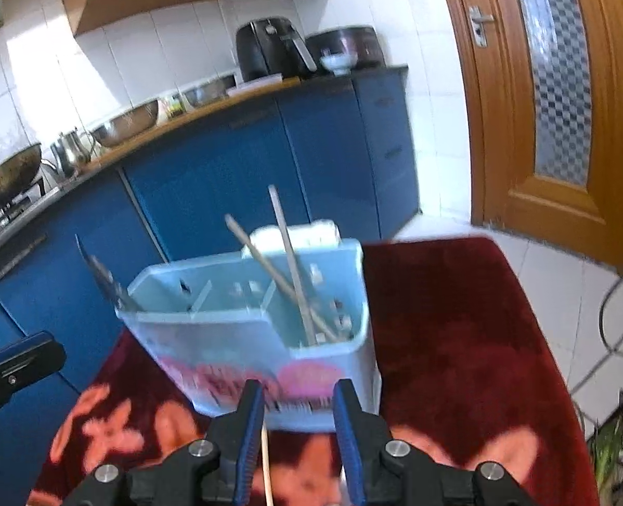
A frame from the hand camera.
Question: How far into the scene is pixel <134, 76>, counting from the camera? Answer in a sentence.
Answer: Pixel <134, 76> appears at a camera distance of 94.0 centimetres.

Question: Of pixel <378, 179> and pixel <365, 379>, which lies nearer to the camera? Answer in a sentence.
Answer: Comparing how far pixel <378, 179> and pixel <365, 379> are from the camera, the nearer is pixel <365, 379>.

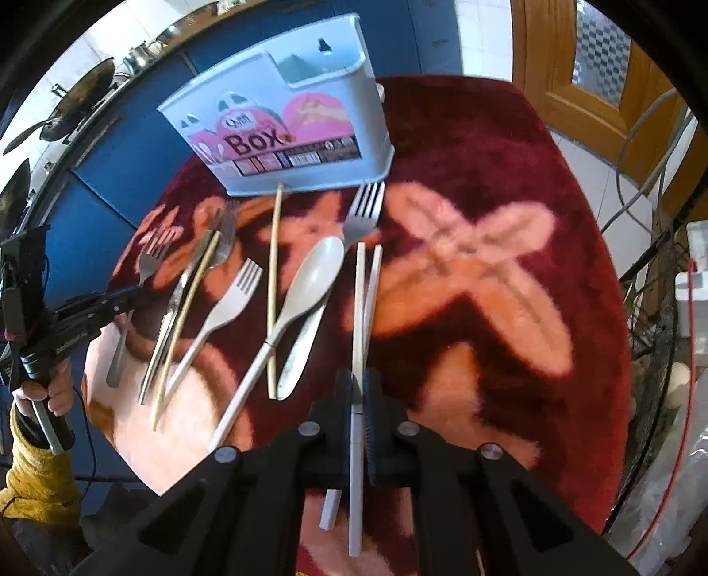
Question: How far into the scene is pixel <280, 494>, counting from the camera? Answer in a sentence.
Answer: Pixel <280, 494> appears at a camera distance of 5.1 centimetres.

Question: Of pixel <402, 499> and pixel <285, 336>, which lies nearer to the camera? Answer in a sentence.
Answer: Comparing how far pixel <402, 499> and pixel <285, 336> are from the camera, the nearer is pixel <402, 499>.

